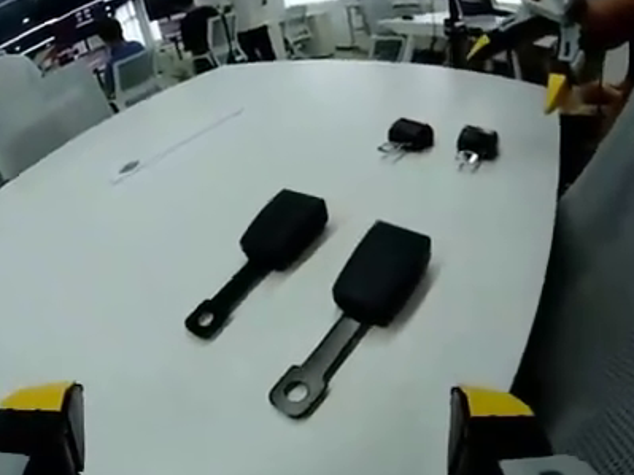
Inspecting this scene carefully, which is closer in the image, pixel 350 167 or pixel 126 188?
pixel 350 167

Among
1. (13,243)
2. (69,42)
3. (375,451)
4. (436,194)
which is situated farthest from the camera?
(69,42)

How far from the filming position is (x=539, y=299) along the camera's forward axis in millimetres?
223

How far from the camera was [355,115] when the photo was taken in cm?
51.6

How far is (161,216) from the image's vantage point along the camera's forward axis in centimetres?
37.0

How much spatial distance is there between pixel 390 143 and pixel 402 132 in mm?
26

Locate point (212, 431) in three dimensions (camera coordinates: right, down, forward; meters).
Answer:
(-0.062, 0.125, 0.182)

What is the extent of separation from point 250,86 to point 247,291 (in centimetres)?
65.2

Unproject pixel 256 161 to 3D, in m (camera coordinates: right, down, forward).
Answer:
(-0.080, -0.102, 0.438)

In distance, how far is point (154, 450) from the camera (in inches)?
6.70

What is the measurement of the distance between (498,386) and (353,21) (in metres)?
4.397

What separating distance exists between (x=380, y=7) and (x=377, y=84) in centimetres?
363.8

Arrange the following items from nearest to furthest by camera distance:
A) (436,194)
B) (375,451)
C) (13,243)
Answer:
(375,451), (436,194), (13,243)

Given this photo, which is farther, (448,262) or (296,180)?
(296,180)

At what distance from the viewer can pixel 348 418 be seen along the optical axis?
0.183 meters

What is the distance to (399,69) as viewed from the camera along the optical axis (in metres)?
0.707

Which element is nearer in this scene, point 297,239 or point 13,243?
point 297,239

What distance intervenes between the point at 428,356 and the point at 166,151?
0.514 metres

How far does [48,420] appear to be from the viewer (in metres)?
0.061

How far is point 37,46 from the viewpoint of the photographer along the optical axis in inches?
133.48

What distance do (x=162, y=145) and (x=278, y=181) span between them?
29.9cm

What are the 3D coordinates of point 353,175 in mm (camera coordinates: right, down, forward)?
(43, -70, 380)

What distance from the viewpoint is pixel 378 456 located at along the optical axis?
6.40 inches
